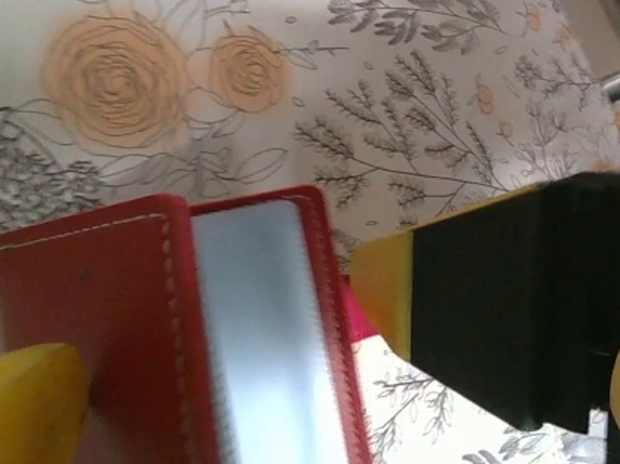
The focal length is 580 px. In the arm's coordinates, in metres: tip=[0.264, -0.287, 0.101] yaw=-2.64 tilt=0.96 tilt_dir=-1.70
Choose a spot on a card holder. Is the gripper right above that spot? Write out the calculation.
Card holder: at (103, 303)
Where the gripper would land: (169, 348)
Gap right in the picture ~ -0.034 m
Gap up in the picture ~ 0.009 m
Picture right, in the arm's axes = (cos(yaw), sin(yaw)) = (cos(-2.64), sin(-2.64)) = (-0.877, -0.481)
Picture up, in the arm's axes = (-sin(yaw), cos(yaw)) = (0.481, -0.877)
Move = gap right * picture right + gap up * picture up = -0.034 * (-0.877, -0.481) + 0.009 * (0.481, -0.877) = (0.034, 0.008) m
Goal = tip + move = (0.264, -0.287) + (0.034, 0.008) = (0.298, -0.279) m
Distance to move = sqrt(0.034**2 + 0.008**2) = 0.035 m
Lined up (within 0.02 m)? 0.035 >= 0.02, so no
